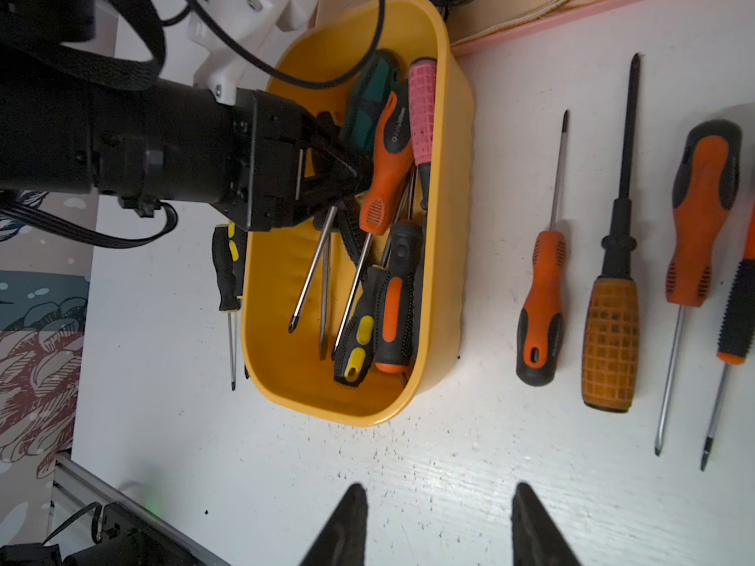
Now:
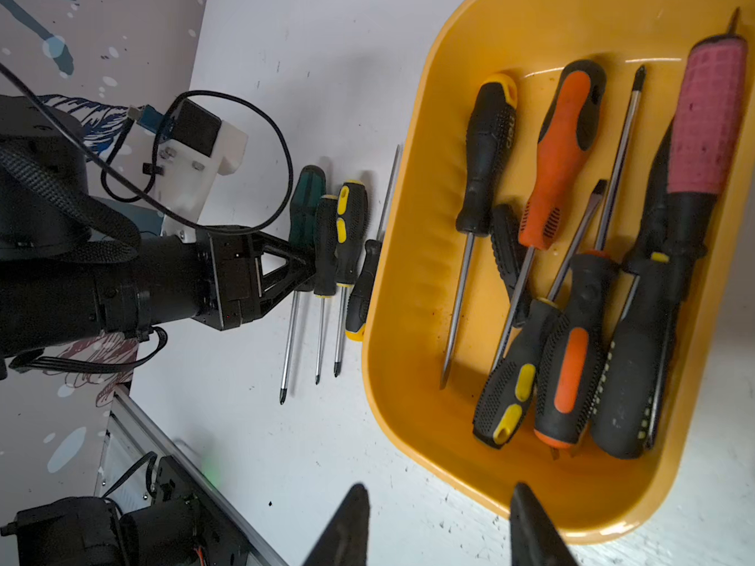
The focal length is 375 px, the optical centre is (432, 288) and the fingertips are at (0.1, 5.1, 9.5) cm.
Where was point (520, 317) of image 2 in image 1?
[360, 282]
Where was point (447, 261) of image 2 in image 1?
[311, 255]
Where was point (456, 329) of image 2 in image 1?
[330, 310]
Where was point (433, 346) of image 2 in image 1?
[314, 328]
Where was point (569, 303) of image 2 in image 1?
[390, 262]
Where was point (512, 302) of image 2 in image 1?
[357, 274]
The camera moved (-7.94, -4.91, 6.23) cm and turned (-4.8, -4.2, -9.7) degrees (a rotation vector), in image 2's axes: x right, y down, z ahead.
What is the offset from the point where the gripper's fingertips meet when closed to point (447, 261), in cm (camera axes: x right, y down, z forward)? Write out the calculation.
Same point in image 1: (311, 255)
Lens distortion: small
Corrected for the turn = (311, 255) rotated by (4.8, 4.2, 9.7) degrees = (349, 207)
Disparity in x = 349 - 447 = -98 px
Pixels from centre = 349 - 432 = -83 px
Depth = (focal length * move right - pixels from centre * move ahead) / disparity = (375 * (-7.94) - (-83) * 6.23) / (-98) = (-2977.5 - (-517.09)) / (-98) = -2460.41 / (-98) = 25.1 cm
Right of the camera = (x - centre x) * depth / focal length = (447 - 432) * 25.1 / 375 = 1.0 cm
Down from the camera = (y - centre y) * depth / focal length = (261 - 288) * 25.1 / 375 = -1.8 cm
Offset = (right, down, depth) - fingertips = (1.0, -1.8, 25.1) - (0.1, 5.1, 9.5) = (0.9, -6.9, 15.6) cm
Between the fingers? no
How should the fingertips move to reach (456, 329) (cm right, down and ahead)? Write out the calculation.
Same point in image 1: (330, 310)
Lens distortion: small
Corrected for the turn = (330, 310) rotated by (4.8, 4.2, 9.7) degrees = (359, 264)
Disparity in x = 359 - 456 = -97 px
Pixels from centre = 359 - 432 = -73 px
Depth = (focal length * move right - pixels from centre * move ahead) / disparity = (375 * (-7.94) - (-73) * 6.23) / (-97) = (-2977.5 - (-454.79)) / (-97) = -2522.71 / (-97) = 26.0 cm
Right of the camera = (x - centre x) * depth / focal length = (456 - 432) * 26.0 / 375 = 1.7 cm
Down from the camera = (y - centre y) * depth / focal length = (329 - 288) * 26.0 / 375 = 2.8 cm
Offset = (right, down, depth) - fingertips = (1.7, 2.8, 26.0) - (0.1, 5.1, 9.5) = (1.6, -2.3, 16.5) cm
Between the fingers? no
